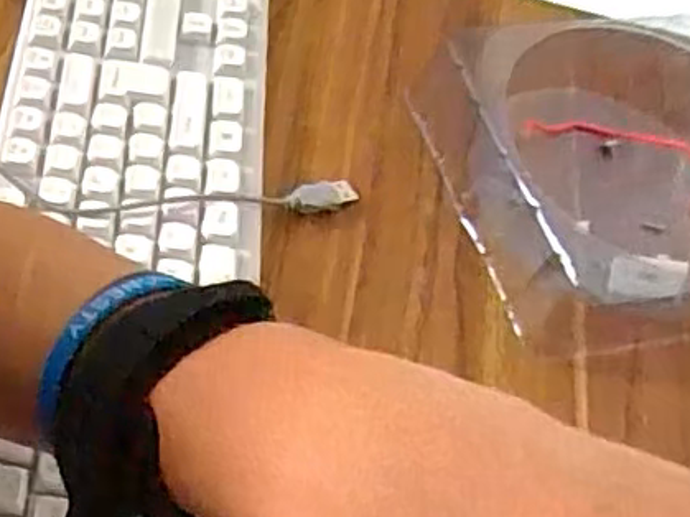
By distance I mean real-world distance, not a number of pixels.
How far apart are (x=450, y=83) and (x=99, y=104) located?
7.53 inches

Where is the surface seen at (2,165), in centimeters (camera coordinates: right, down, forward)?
(-15.3, -4.2, 39.9)

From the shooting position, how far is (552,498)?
18.6 centimetres

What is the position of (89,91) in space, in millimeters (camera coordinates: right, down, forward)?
(-124, -82, 439)

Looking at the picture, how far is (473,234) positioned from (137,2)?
209 mm

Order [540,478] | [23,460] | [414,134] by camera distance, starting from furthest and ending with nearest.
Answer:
[414,134] → [23,460] → [540,478]

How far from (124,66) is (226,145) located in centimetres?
6.6

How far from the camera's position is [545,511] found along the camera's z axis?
0.185m

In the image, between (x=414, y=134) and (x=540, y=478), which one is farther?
(x=414, y=134)

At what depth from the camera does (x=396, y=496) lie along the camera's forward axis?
0.186 m

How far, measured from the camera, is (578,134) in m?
0.542

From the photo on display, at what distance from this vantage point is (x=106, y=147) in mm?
422

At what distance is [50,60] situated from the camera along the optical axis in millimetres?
440

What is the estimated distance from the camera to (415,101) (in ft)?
1.722

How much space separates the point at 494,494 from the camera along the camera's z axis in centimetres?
18.5

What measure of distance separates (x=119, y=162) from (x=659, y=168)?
29.4 cm

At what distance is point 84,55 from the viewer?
447mm

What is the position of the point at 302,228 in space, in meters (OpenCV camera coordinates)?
(-0.022, -0.016, 0.464)

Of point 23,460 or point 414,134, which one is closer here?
point 23,460

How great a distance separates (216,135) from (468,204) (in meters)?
0.130

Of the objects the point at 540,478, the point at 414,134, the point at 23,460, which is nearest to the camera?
the point at 540,478

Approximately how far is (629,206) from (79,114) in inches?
11.38
